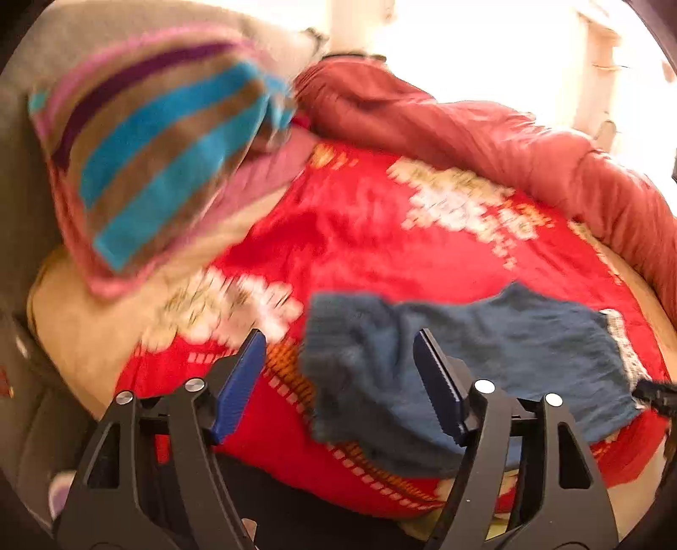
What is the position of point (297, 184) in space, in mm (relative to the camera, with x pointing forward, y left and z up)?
(482, 78, 164)

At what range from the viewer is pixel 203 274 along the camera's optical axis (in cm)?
26.7

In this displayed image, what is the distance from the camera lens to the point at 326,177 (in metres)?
0.506

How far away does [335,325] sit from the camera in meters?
0.177

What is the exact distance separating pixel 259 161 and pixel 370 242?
0.294 meters

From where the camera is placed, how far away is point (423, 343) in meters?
0.096

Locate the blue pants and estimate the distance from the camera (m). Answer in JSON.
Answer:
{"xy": [486, 363], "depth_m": 0.210}

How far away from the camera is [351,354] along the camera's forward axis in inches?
6.23

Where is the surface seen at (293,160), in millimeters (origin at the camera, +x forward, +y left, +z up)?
(542, 99, 244)

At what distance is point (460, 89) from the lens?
2.128 meters

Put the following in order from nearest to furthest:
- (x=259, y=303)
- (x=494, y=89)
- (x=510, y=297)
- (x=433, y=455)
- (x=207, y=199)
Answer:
(x=433, y=455) → (x=259, y=303) → (x=510, y=297) → (x=207, y=199) → (x=494, y=89)

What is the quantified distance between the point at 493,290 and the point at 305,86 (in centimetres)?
77.1

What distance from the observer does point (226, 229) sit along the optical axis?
0.357 meters

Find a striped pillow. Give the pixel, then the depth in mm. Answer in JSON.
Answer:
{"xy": [148, 160], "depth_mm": 239}

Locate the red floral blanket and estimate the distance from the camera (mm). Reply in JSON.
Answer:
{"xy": [360, 236], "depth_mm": 361}

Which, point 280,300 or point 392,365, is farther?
point 280,300

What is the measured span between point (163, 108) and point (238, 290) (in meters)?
0.267

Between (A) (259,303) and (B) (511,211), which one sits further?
(B) (511,211)

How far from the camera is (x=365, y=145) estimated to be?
2.256 feet

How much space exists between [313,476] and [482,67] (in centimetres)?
350.4
